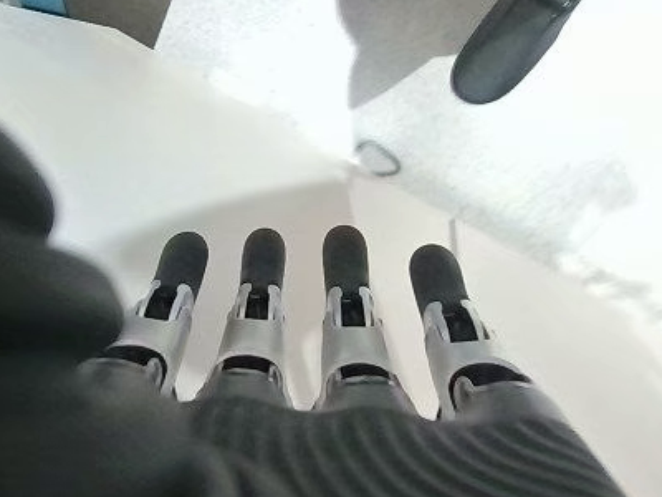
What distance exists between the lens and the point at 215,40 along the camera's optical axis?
582 millimetres

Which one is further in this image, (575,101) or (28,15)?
(575,101)

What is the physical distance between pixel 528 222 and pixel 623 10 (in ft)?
0.694

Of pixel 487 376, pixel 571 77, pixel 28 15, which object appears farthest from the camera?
pixel 571 77

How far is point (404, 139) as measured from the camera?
0.570 m

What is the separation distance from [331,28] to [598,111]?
28.3 cm

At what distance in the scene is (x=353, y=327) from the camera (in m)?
0.103

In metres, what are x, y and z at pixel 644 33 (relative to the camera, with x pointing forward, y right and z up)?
(0.503, 0.288, 0.199)

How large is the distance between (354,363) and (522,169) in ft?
1.683

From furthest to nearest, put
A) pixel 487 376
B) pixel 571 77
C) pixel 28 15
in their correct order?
pixel 571 77 > pixel 28 15 > pixel 487 376

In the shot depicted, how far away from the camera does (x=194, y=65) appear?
0.595m

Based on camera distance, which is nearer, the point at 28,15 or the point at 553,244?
the point at 28,15

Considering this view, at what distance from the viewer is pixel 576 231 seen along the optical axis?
0.560m

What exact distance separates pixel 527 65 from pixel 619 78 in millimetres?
85

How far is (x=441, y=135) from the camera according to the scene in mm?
561

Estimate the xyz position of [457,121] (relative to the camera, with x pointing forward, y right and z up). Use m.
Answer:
(0.555, 0.133, 0.135)

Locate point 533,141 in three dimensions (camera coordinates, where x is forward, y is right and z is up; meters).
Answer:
(0.547, 0.207, 0.110)

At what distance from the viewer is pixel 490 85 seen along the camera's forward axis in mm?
530

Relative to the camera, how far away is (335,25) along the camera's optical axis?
55.3 centimetres

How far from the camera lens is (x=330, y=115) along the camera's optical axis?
578 millimetres

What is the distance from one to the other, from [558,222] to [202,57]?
44.5 centimetres

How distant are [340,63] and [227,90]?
0.139 m
